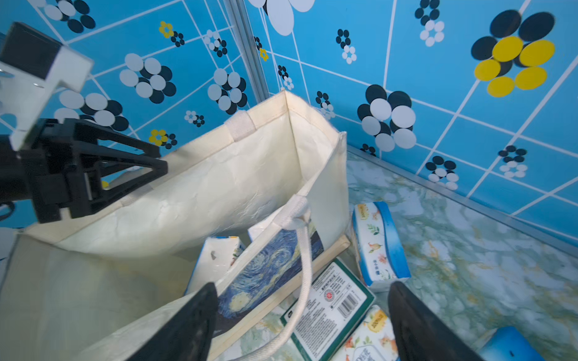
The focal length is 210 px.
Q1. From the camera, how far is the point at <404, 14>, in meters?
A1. 0.352 m

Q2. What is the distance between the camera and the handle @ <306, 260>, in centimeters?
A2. 23.9 cm

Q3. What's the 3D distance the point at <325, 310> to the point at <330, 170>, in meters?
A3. 0.236 m

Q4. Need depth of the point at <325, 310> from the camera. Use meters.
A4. 0.344 m

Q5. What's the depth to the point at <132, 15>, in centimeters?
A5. 46.4 cm

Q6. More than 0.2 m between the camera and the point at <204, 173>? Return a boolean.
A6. true

